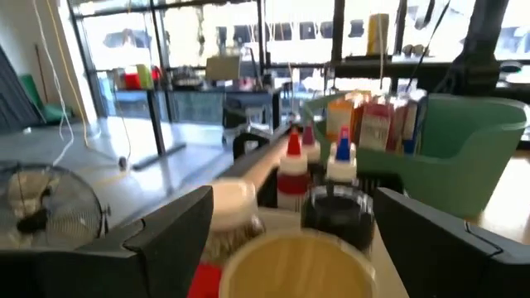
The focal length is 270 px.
### If this photo were flipped top to bottom, would the white lid at <233, 203> appear to the left or right of the black lid at <335, 214>?
left

### If someone meant to list the white lid at <233, 203> and the black lid at <335, 214> from left to right but mistakenly went right to left, which would they name first, the black lid at <335, 214> or the white lid at <233, 203>?
the black lid

